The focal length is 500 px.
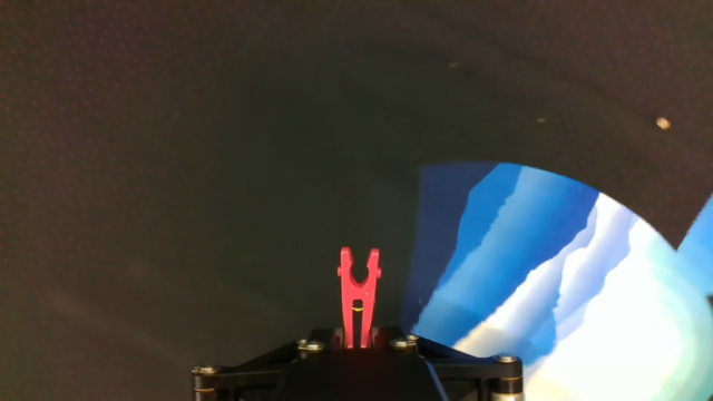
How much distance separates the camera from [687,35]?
301mm

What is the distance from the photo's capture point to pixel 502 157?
31.9cm

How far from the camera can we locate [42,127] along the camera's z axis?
1.069 feet

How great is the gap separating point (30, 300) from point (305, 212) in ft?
0.666

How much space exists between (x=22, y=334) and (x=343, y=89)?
0.283 m

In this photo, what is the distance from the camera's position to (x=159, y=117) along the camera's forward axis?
0.322 m

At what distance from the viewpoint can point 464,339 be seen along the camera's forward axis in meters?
0.342

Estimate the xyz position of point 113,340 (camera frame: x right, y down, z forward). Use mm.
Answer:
(-173, 92, 352)

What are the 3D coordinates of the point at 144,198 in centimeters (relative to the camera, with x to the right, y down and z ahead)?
(-14.3, -0.6, 33.3)

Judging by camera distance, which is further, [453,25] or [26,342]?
[26,342]

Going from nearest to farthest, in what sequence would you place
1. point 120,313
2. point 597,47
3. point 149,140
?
point 597,47 < point 149,140 < point 120,313

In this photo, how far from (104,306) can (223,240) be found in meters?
0.098

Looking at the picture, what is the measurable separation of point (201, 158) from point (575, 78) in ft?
0.786

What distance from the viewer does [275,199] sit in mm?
329

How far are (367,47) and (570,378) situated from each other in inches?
10.16

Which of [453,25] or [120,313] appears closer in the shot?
[453,25]

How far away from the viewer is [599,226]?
325mm

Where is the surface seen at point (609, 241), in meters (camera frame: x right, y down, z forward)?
(0.161, 0.022, 0.326)

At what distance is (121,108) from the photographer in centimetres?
32.2

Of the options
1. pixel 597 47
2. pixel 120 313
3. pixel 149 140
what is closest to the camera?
pixel 597 47

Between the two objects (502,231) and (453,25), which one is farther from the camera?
(502,231)

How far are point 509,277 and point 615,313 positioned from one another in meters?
0.074

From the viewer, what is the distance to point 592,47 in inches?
12.00
